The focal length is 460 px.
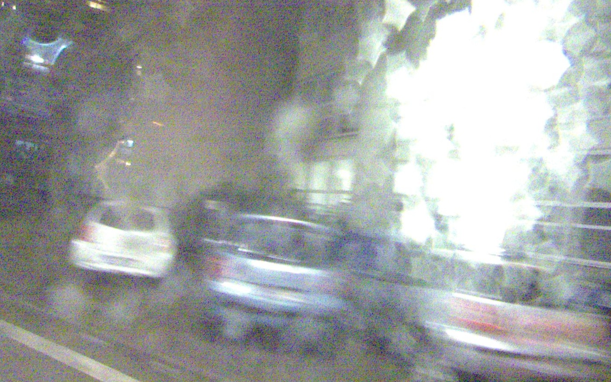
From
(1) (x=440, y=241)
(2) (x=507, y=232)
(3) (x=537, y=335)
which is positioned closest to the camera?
(3) (x=537, y=335)

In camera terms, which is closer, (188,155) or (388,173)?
(388,173)

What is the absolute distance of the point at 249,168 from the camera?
2312cm

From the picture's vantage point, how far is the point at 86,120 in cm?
3595

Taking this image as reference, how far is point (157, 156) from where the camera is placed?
20.7 meters

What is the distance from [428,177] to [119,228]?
11983 millimetres

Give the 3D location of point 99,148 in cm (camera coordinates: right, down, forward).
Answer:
(-1287, -252, 2884)

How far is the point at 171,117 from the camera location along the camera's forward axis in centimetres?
2106

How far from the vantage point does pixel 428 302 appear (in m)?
4.92

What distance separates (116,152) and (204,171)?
5115 millimetres

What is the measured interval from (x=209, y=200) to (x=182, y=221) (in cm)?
128

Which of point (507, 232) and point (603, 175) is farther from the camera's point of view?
point (603, 175)

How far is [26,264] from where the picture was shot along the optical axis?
7439 millimetres

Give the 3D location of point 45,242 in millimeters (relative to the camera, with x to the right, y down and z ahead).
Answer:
(-5484, 1040, 9590)

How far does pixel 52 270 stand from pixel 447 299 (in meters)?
7.06

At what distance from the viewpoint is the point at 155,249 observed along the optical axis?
8178 mm

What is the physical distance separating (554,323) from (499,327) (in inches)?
24.3

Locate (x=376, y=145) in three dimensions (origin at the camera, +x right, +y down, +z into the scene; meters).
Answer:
(2.82, -1.71, 18.26)

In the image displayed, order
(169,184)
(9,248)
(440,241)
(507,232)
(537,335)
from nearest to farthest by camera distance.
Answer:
(537,335) < (9,248) < (440,241) < (507,232) < (169,184)

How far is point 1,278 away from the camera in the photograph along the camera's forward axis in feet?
22.7

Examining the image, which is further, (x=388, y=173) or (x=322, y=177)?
(x=322, y=177)

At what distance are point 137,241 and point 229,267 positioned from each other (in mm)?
3678

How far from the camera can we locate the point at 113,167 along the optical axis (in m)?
23.3
